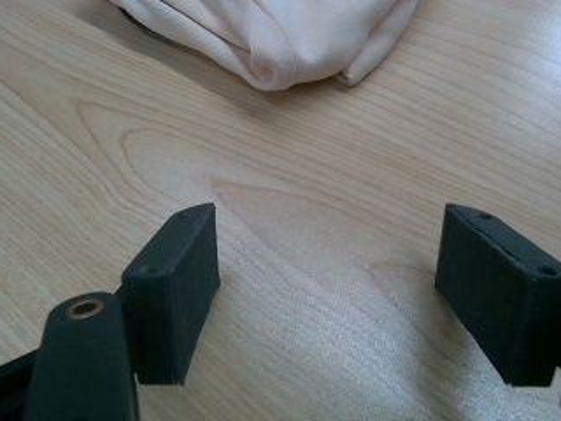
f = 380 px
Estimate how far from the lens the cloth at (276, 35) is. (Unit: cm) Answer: Roughly 12.7 centimeters
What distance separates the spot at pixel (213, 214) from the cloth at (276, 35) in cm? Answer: Roughly 7.1 centimeters
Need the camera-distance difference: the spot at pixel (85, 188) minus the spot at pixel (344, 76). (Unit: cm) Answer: Roughly -2.2 centimeters
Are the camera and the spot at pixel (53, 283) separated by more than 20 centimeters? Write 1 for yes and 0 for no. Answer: 0
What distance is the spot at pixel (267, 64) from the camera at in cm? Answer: Roughly 12.7 centimeters
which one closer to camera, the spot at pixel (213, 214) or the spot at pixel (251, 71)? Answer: The spot at pixel (213, 214)
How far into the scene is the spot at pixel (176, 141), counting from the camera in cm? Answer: Roughly 13.9 centimeters
